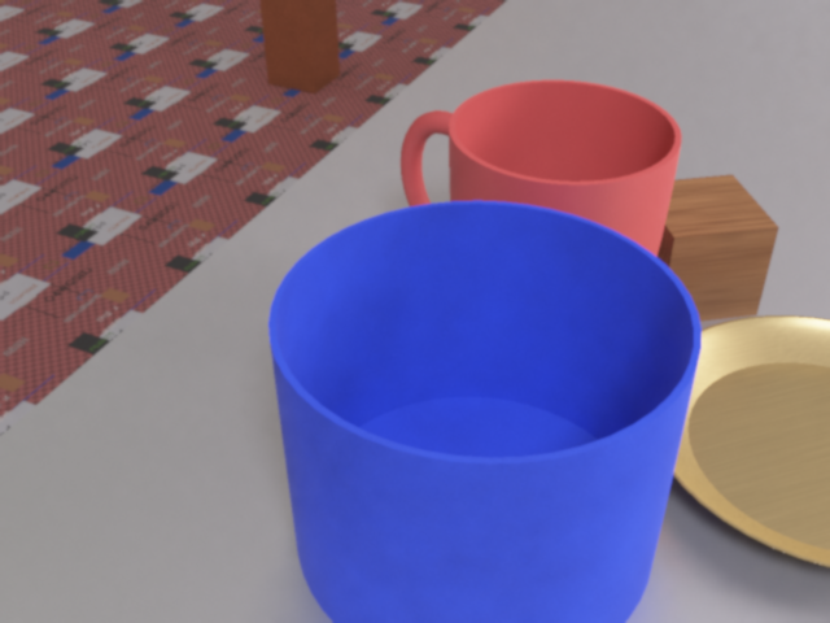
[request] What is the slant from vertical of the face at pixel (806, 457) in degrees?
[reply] 90
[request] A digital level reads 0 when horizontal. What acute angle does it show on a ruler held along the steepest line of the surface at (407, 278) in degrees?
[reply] 90
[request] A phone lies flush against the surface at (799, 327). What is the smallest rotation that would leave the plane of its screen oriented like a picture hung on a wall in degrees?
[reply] 51
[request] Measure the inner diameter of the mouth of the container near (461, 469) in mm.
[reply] 123
